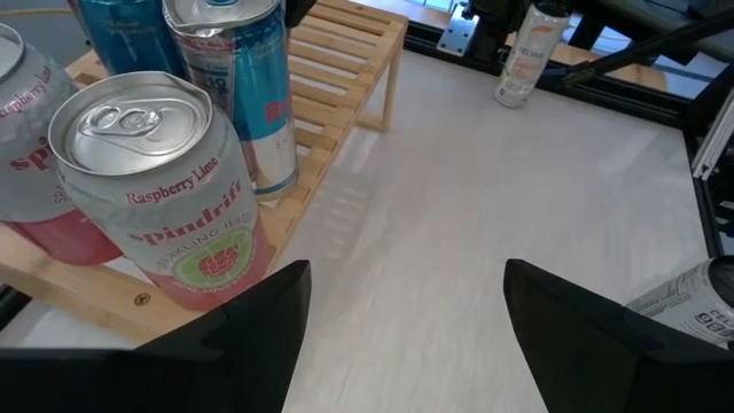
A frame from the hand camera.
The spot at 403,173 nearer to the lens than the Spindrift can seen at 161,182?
no
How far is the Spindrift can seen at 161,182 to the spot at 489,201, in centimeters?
44.0 cm
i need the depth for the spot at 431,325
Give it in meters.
0.398 m
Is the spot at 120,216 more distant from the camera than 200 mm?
no
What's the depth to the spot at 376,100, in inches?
23.2 in
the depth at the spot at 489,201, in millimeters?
500 mm
